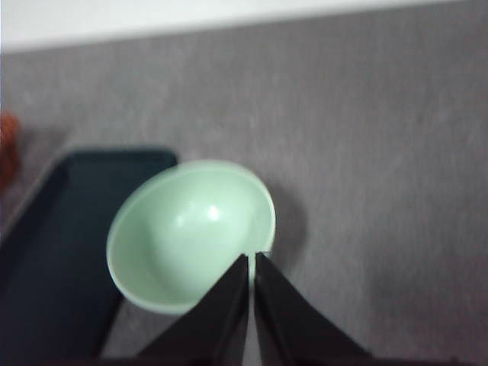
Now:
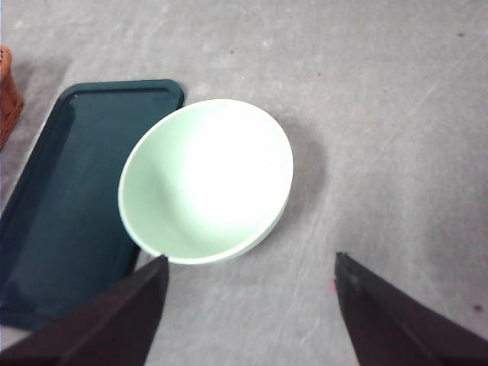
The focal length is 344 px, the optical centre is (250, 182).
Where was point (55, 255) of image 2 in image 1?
[33, 310]
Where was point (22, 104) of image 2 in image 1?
[19, 166]
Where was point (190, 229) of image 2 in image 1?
[174, 284]
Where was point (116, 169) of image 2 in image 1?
[105, 226]
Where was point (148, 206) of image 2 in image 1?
[135, 259]
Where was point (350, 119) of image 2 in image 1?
[327, 185]
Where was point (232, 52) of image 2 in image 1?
[222, 127]
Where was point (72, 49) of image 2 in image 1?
[74, 119]
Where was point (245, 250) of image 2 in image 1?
hidden
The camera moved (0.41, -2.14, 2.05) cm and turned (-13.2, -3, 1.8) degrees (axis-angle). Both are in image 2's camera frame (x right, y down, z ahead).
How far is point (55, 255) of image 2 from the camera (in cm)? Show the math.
In image 1: (33, 310)
Lens distortion: small
With the camera's turn undone = (33, 310) rotated by (13.2, 3, -1.8) degrees = (71, 229)
Shift in y = 229 - 255 = -26 px
Pixels from centre = 229 - 182 = 47 px
Depth = (focal length * move down - pixels from centre * move ahead) / shift = (344 * (-2.14) - 47 * 2.05) / (-26) = (-736.16 - 96.35) / (-26) = -832.51 / (-26) = 32.0 cm
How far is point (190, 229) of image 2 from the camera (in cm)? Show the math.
In image 1: (174, 284)
Lens distortion: small
With the camera's turn undone = (174, 284) rotated by (13.2, 3, -1.8) degrees = (197, 203)
Shift in y = 203 - 229 = -26 px
Pixels from centre = 203 - 182 = 21 px
Depth = (focal length * move down - pixels from centre * move ahead) / shift = (344 * (-2.14) - 21 * 2.05) / (-26) = (-736.16 - 43.05) / (-26) = -779.21 / (-26) = 30.0 cm
